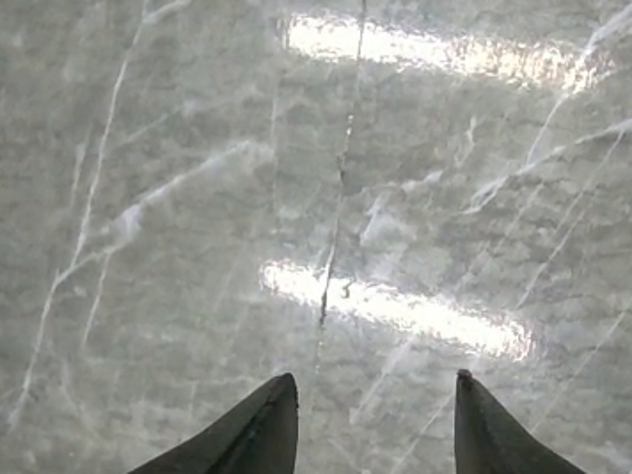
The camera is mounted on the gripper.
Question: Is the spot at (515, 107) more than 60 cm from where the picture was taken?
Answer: No.

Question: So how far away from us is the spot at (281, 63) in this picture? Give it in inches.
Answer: 12.1 in from the camera.

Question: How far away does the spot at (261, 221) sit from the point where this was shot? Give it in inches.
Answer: 12.7 in, roughly.

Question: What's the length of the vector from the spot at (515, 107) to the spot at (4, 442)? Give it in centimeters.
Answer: 36.2 cm

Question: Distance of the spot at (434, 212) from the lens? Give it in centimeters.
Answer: Roughly 28.2 cm from the viewpoint.

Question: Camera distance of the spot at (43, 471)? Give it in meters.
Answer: The camera is 0.422 m from the spot at (43, 471).

